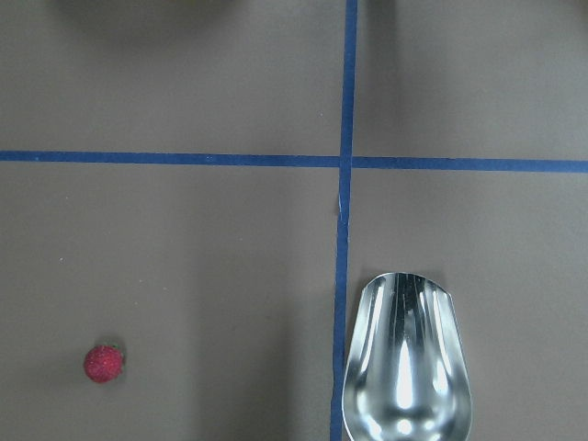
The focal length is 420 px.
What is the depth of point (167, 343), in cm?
38.0
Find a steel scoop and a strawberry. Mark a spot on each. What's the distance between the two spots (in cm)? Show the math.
Steel scoop: at (404, 367), depth ≈ 33.9 cm
Strawberry: at (102, 363), depth ≈ 36.2 cm
Gap across the image ≈ 25.2 cm
Depth gap = 36.2 - 33.9 = 2.3 cm
Distance = sqrt(gap across the image^2 + depth gap^2) = sqrt(25.2^2 + 2.3^2) = 25.3 cm
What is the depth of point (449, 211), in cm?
36.0
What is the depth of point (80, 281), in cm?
39.0
